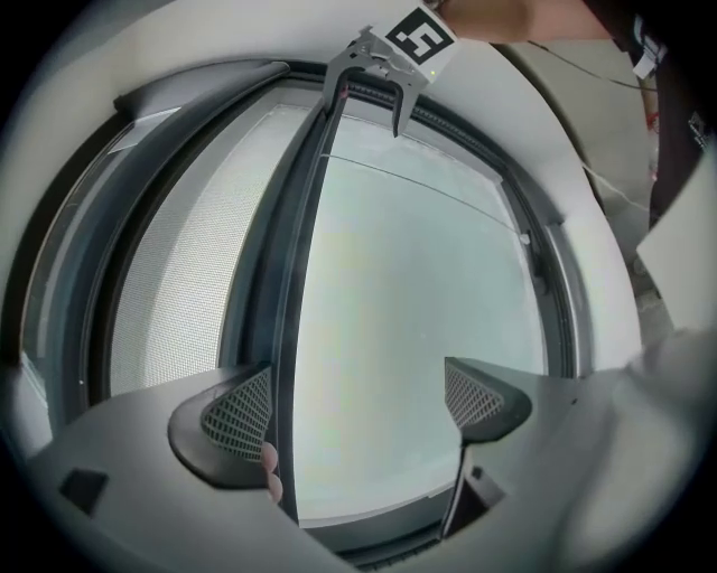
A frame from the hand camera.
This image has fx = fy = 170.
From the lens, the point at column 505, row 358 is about 9 inches away.
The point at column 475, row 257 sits 11 inches from the camera.
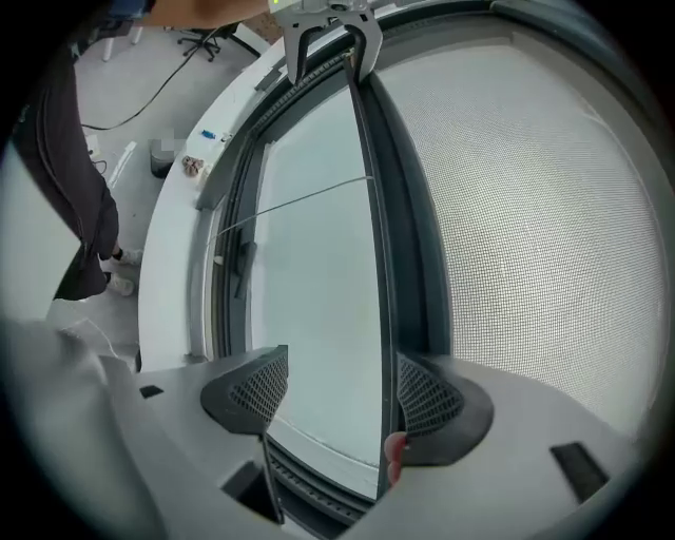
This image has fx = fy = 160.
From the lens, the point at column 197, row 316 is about 27 inches away.
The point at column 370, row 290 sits 7 inches from the camera.
